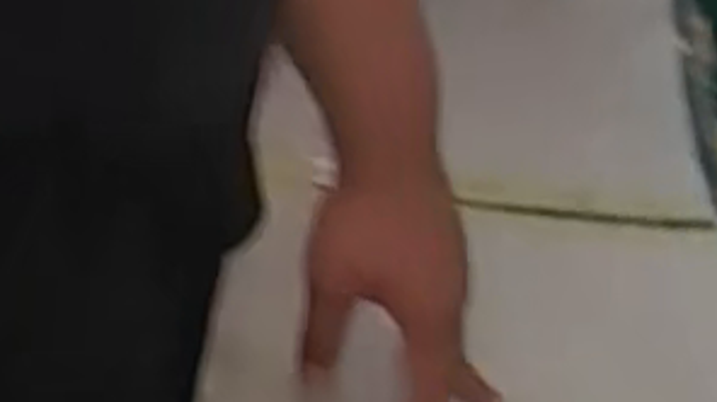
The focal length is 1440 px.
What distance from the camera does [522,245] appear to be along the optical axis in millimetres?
918

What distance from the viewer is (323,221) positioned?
2.334ft

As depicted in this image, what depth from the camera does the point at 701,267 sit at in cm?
89.6

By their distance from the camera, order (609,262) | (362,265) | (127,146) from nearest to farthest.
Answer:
1. (127,146)
2. (362,265)
3. (609,262)

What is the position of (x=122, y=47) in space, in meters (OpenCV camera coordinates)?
(-0.074, -0.048, 0.455)

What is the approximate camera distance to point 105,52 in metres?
0.45

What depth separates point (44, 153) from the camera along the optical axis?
480 millimetres

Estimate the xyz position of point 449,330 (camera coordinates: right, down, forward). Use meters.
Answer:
(0.046, 0.066, 0.734)

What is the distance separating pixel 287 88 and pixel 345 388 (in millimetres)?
278

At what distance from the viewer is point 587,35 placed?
1178 millimetres

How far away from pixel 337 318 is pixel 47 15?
12.32 inches

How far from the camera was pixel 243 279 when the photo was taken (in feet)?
2.96

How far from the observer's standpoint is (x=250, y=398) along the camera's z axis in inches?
30.62

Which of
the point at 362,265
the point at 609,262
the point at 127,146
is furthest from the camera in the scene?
the point at 609,262

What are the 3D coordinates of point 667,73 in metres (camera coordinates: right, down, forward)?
(0.247, -0.101, 1.162)

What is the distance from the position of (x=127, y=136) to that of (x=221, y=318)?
1.331ft

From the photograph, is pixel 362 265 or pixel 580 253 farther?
pixel 580 253

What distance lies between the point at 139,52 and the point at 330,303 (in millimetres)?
274

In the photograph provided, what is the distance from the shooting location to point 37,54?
44.6cm

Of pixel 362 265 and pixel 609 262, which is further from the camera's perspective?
pixel 609 262

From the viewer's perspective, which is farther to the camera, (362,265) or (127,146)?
(362,265)

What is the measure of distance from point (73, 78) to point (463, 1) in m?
0.77

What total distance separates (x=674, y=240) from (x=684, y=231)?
0.56 inches
